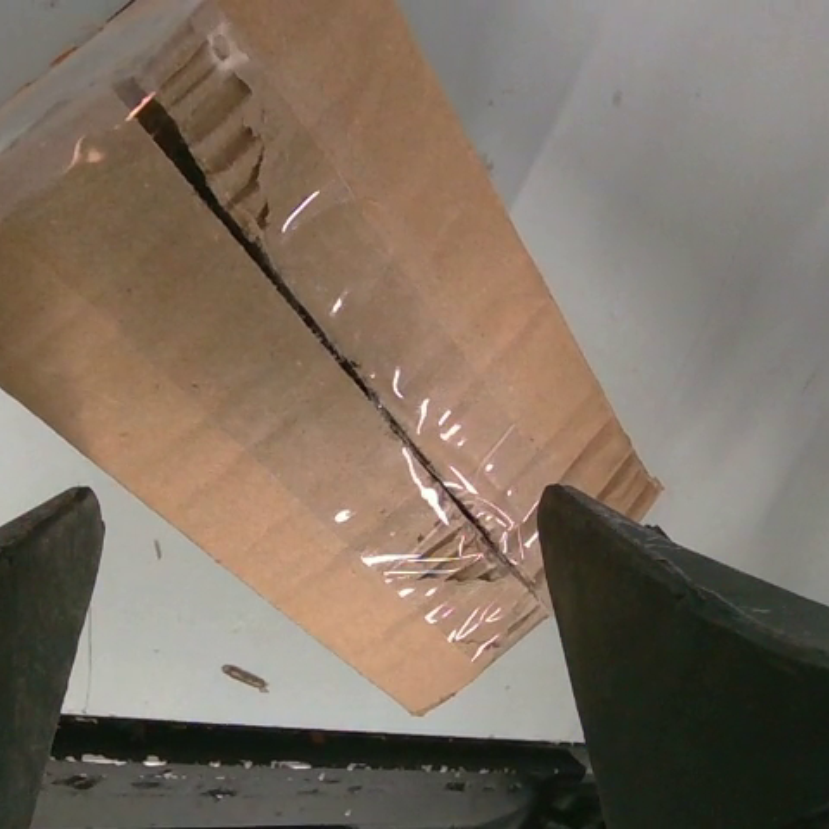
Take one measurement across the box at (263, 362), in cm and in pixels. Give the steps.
True size ≈ 9.5 cm
Edge pixels: (137, 493), (470, 148)
Apparent size = √((470 − 137)² + (493 − 148)²) = 479 px
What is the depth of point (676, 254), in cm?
35.7
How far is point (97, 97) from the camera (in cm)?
11.4
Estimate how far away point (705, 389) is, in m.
0.405
